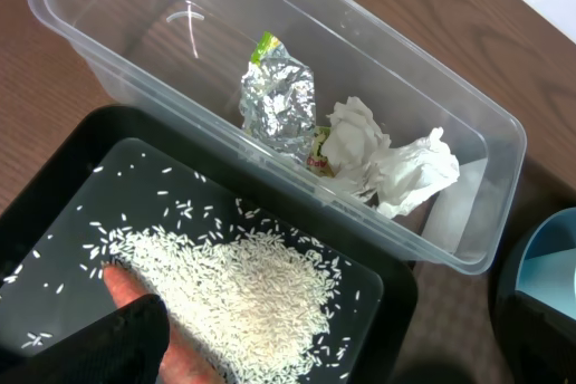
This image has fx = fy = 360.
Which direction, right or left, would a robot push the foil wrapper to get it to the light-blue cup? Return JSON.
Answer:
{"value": "right"}
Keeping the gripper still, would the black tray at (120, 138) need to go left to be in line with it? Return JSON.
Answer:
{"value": false}
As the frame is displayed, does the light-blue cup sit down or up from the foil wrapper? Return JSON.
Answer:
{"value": "down"}
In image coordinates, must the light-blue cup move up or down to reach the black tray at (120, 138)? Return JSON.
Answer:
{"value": "up"}
